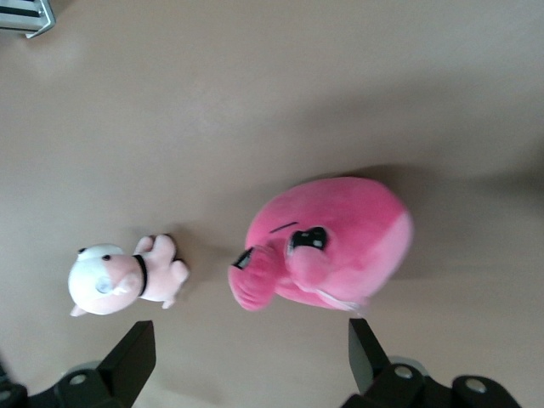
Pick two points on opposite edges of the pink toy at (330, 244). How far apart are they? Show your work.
Actual size ≈ 17.2 cm
Edge pixels: (245, 243), (409, 245)
Size in pixels = sqrt((409 - 245)^2 + (245 - 243)^2) = 164 px
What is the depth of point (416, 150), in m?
0.364
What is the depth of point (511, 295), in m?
0.374
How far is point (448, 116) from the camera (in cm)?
33.9
